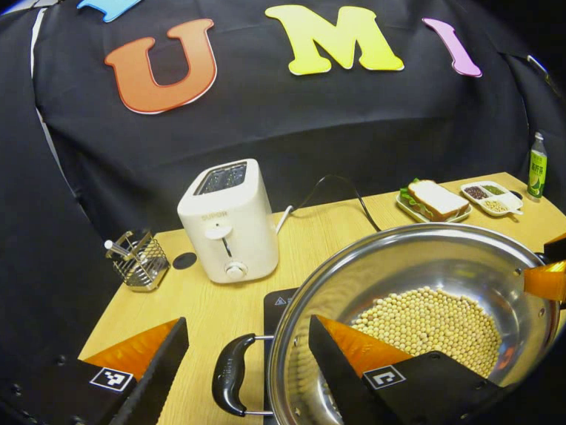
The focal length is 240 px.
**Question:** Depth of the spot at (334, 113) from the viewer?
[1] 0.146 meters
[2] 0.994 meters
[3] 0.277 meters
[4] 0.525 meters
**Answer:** 4

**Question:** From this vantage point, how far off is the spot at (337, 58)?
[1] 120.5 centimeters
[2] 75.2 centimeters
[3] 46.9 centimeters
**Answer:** 3

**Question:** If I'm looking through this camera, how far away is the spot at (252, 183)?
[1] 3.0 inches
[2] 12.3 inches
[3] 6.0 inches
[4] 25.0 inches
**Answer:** 2

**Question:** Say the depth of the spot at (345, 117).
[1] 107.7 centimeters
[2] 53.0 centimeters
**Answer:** 2

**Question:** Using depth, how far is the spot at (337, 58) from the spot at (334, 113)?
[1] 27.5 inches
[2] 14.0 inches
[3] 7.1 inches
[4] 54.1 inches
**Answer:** 3

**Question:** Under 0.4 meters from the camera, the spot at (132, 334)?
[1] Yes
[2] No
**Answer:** 1

